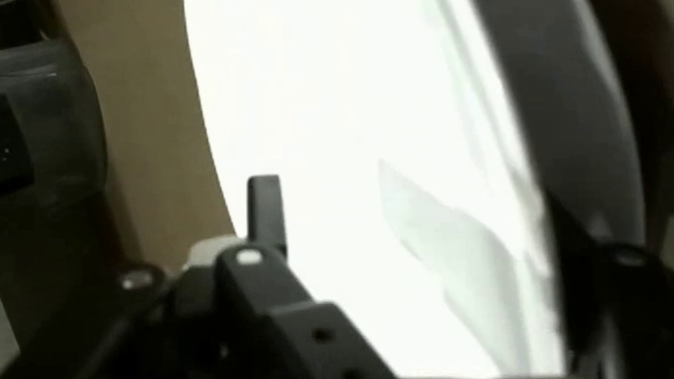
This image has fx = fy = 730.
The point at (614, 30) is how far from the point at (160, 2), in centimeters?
26 centimeters
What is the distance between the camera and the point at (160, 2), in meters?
0.36 meters
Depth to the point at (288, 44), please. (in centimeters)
25 centimeters
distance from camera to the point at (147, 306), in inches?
4 inches
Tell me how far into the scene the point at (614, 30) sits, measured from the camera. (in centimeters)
16 centimeters
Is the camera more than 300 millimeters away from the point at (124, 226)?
Yes
